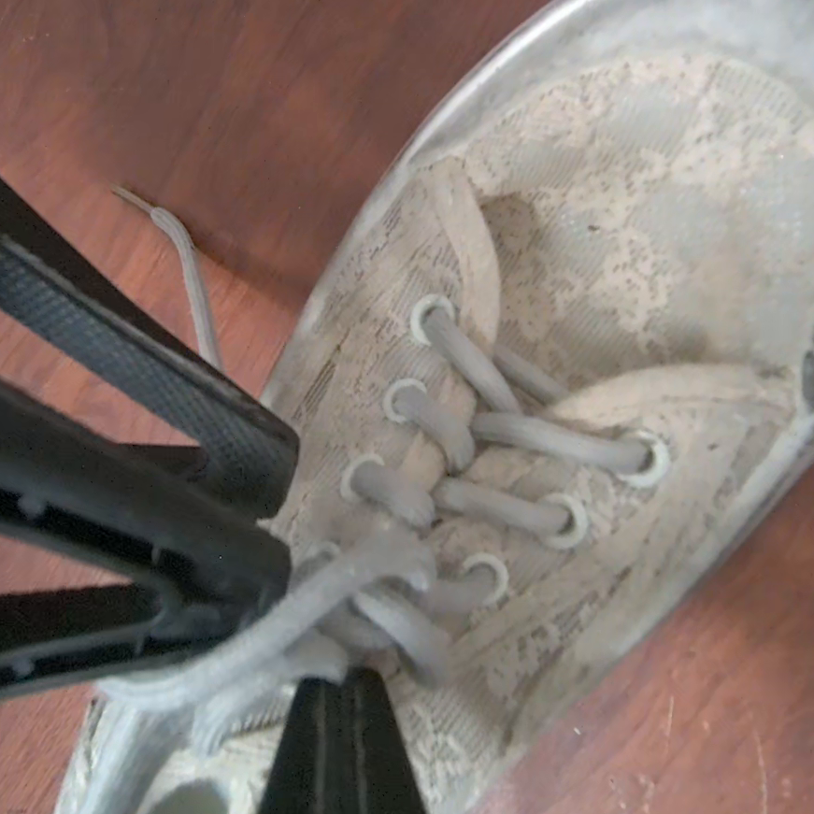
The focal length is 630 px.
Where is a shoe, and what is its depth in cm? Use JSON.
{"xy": [612, 307], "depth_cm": 11.5}
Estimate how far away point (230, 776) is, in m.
0.111
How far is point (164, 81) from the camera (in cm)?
19.7
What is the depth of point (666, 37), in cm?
10.3
